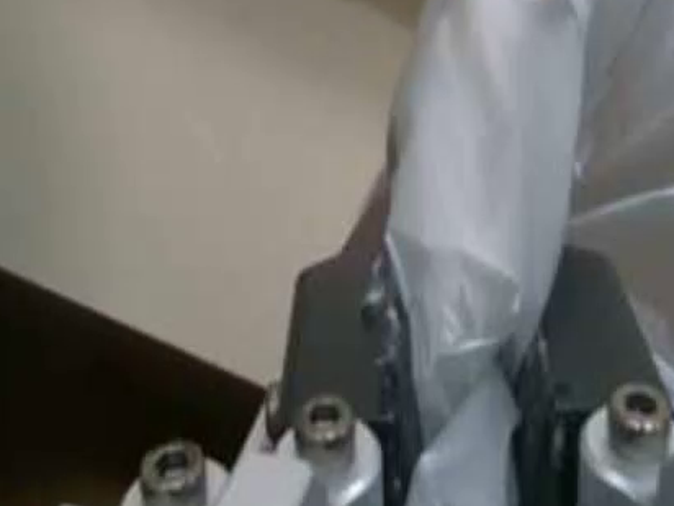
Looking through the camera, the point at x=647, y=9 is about 5.5 inches away.
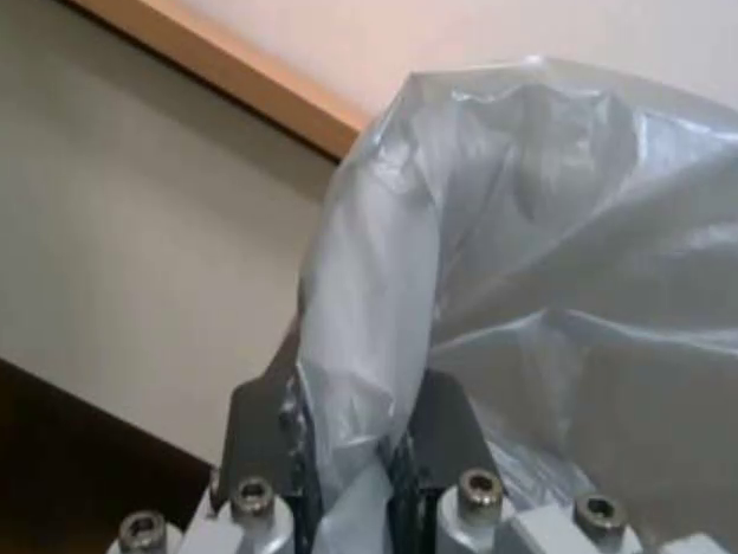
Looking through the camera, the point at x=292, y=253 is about 12.1 inches away.
